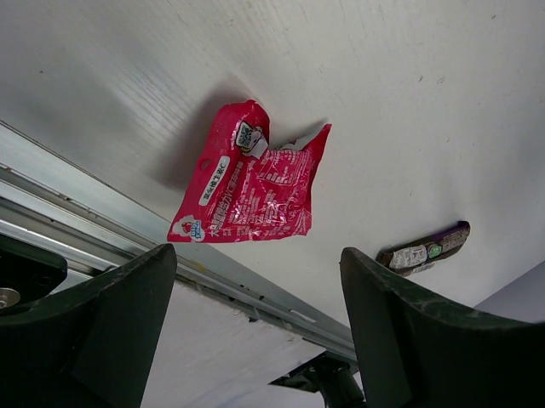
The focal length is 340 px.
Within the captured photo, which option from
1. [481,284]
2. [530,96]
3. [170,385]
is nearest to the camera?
[530,96]

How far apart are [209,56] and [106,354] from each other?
0.132 m

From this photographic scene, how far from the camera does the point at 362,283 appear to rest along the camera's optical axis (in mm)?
111

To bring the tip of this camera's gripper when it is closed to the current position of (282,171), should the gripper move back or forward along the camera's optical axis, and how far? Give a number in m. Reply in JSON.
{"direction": "forward", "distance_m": 0.045}

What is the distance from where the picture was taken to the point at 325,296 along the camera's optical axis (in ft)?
1.267

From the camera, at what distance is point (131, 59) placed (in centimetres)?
14.6

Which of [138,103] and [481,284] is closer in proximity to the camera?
[138,103]

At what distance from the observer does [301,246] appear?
11.68 inches

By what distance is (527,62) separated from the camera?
0.249 m

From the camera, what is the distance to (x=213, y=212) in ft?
0.647

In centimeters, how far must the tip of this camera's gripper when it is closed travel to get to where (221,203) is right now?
5.3

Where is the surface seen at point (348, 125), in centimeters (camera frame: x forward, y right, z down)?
(22.3, 5.5, -5.5)

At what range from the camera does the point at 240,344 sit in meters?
0.379

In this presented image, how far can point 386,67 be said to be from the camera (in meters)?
0.202

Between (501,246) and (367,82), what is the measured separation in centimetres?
45.5

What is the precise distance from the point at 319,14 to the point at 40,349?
0.174m

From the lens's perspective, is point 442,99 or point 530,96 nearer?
point 442,99

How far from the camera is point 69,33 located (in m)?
0.131

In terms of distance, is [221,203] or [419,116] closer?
[221,203]

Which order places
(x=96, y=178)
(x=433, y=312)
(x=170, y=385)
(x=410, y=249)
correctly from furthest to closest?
(x=170, y=385), (x=410, y=249), (x=96, y=178), (x=433, y=312)

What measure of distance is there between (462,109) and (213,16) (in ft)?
0.680

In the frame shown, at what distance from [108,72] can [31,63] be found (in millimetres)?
28

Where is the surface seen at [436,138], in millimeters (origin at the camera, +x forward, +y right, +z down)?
(269, 138, -55)

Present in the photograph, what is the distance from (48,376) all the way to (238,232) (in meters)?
0.146

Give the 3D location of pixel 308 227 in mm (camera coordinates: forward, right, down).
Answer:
(235, 30, 14)

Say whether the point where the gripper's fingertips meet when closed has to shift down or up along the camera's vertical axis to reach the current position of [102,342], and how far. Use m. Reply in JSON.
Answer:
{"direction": "down", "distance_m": 0.019}

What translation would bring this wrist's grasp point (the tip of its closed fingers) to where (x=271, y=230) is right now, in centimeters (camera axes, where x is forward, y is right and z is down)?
(7.0, 0.9, -0.1)
